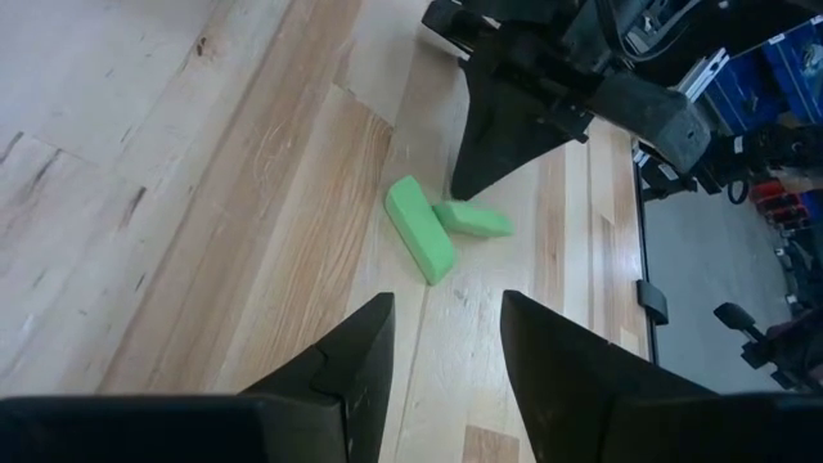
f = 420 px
Is the green eraser seen at column 409, row 211 left or right of the robot hand? Tell me briefly. Answer: Hmm, left.
Is the green eraser seen at column 409, row 211 beyond where the jaws end up after a 5.2 cm advance along their pointing direction? Write 1 for yes and 0 for no. Answer: 1
